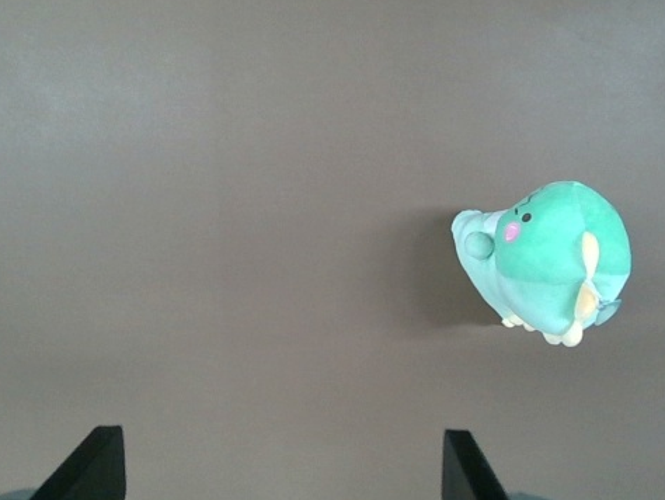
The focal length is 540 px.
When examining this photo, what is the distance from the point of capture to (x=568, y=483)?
64.0 centimetres

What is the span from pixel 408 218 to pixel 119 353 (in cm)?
35.7

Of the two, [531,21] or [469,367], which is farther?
[469,367]

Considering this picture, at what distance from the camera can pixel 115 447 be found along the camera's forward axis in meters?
0.142

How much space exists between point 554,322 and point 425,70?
289mm

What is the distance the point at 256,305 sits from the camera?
1.976 ft

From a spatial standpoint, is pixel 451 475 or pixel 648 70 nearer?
pixel 451 475

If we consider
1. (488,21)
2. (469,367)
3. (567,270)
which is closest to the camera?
(567,270)

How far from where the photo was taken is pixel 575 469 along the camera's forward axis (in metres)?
0.637

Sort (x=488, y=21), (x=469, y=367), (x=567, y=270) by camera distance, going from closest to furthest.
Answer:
(x=567, y=270) → (x=488, y=21) → (x=469, y=367)

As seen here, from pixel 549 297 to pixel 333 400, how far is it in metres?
0.292

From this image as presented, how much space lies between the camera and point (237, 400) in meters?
0.620

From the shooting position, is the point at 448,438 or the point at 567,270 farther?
the point at 567,270

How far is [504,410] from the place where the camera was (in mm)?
625

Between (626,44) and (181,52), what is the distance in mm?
463

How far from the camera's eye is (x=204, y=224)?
58.8cm

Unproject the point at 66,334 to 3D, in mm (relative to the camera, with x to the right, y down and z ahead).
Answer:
(-300, 96, 605)

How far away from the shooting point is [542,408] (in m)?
0.625

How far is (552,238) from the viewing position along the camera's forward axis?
420mm

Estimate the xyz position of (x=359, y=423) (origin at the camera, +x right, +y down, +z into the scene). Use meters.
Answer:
(0.031, 0.199, 0.626)

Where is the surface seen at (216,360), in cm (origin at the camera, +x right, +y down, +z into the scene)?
(-13.1, 12.4, 61.2)

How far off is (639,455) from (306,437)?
0.389 metres

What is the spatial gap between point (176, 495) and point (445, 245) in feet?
1.406
